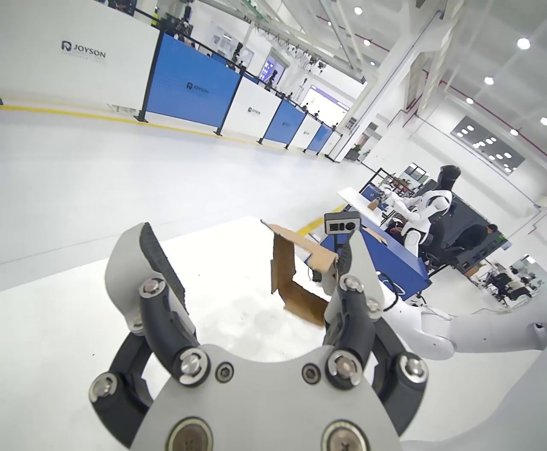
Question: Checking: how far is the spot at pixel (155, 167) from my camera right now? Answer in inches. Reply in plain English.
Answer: Along the camera's viewing axis, the spot at pixel (155, 167) is 80.6 inches out.

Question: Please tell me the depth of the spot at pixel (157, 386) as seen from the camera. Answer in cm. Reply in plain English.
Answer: Seen from the camera, the spot at pixel (157, 386) lies at a depth of 35.3 centimetres.

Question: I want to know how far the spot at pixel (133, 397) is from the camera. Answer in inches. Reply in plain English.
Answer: Relative to the camera, the spot at pixel (133, 397) sits at a depth of 2.6 inches.

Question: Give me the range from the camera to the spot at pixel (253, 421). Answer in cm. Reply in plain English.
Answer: The spot at pixel (253, 421) sits 4.9 centimetres from the camera.

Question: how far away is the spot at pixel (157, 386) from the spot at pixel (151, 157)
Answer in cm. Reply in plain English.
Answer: Between the spot at pixel (151, 157) and the spot at pixel (157, 386), the distance is 230.6 centimetres.

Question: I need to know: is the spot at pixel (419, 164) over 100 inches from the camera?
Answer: Yes

